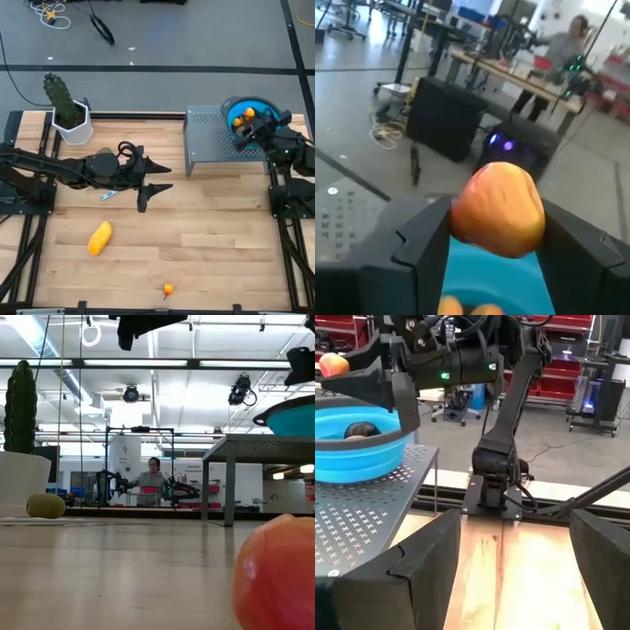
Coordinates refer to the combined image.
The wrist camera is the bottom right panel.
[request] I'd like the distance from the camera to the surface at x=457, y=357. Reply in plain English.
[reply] From the lens, the surface at x=457, y=357 is about 34.0 centimeters away.
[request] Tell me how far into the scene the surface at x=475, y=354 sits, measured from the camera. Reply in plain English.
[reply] The surface at x=475, y=354 lies at roughly 34.5 centimeters from the camera.
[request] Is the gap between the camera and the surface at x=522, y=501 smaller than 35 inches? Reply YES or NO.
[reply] YES
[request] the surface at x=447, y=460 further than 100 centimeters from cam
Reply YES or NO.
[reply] YES
